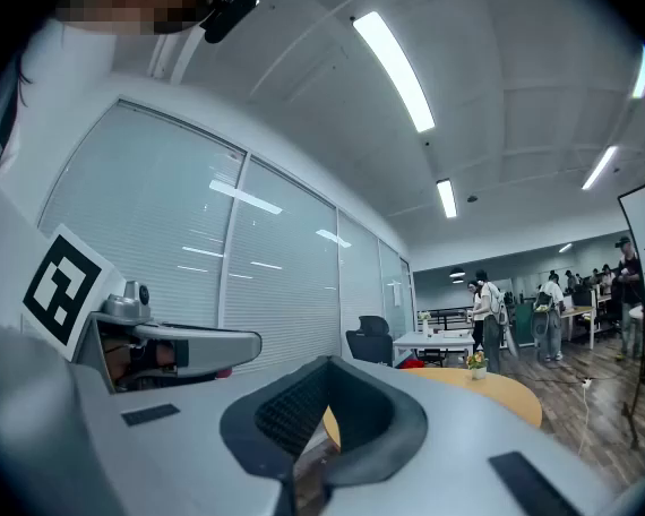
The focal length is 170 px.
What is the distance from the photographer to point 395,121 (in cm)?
190.5

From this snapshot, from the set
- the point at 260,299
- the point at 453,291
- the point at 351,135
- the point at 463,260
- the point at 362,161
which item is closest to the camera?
the point at 260,299

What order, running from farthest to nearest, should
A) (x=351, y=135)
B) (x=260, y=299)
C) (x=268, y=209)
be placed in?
(x=351, y=135) → (x=268, y=209) → (x=260, y=299)

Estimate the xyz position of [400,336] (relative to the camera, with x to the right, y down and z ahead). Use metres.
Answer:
(1.395, 1.404, 2.687)

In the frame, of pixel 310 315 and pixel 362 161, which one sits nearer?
pixel 310 315

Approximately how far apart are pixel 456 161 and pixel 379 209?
5.669 feet

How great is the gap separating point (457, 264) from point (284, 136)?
420.3cm

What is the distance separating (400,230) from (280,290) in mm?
3600

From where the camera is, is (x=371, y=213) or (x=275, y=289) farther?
(x=371, y=213)

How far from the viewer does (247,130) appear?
126.0 centimetres

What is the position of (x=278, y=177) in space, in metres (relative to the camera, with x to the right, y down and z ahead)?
(-0.379, -0.704, 1.408)

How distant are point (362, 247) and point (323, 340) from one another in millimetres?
1340

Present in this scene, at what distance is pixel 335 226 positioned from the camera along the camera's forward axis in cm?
186.4

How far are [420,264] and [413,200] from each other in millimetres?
1574

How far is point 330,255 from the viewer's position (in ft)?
5.527

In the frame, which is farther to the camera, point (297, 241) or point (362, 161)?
point (362, 161)

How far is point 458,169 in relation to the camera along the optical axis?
2.543 metres

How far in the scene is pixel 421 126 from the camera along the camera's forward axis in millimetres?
1319

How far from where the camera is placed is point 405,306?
10.564 ft

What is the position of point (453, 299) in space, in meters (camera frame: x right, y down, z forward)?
(3.449, 1.033, 3.700)

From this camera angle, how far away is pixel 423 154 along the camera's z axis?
7.673ft

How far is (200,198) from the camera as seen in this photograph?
892mm

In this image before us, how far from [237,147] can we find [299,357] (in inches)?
65.13
